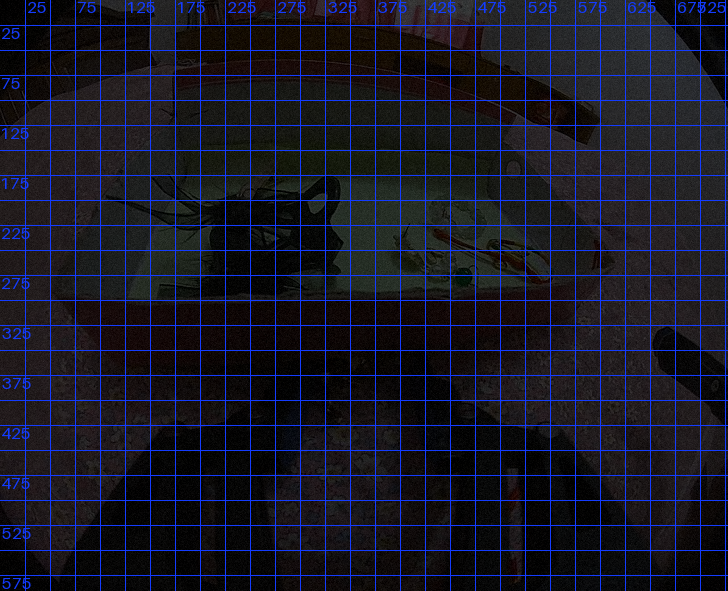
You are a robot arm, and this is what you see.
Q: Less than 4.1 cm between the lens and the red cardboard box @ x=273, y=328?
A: no
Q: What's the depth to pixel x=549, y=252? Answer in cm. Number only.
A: 18.1
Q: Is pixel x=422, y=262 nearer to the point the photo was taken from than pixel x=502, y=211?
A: yes
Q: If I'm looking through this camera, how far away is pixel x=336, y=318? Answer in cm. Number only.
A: 7.5
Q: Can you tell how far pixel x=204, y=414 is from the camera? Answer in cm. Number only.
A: 8.7
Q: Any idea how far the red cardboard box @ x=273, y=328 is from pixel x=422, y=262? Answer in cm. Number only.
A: 9.8
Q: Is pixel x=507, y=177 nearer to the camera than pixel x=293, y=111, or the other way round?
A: pixel x=293, y=111
